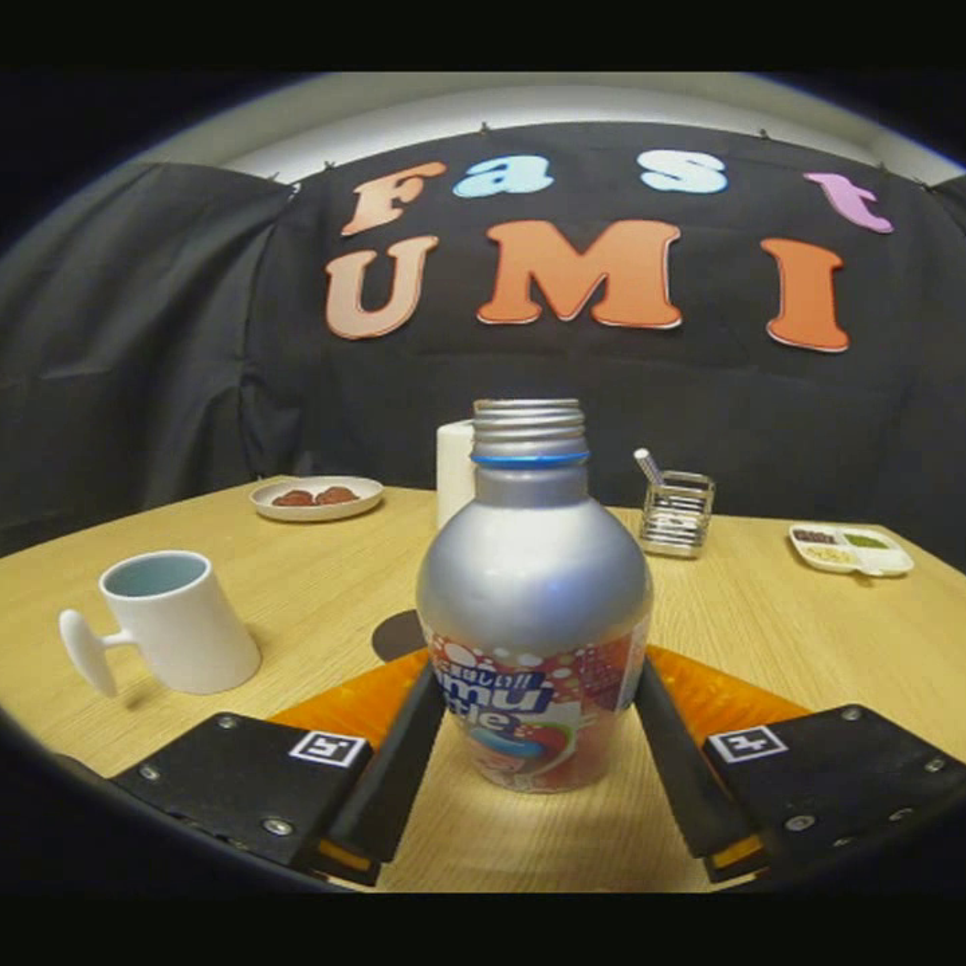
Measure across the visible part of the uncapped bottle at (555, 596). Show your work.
Physical size ≈ 6.0 cm
Edges: (416, 596), (652, 596)
Size in pixels = 652 − 416 = 236 px
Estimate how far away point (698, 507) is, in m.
0.509
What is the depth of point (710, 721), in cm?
8.7
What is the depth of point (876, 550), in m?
0.449
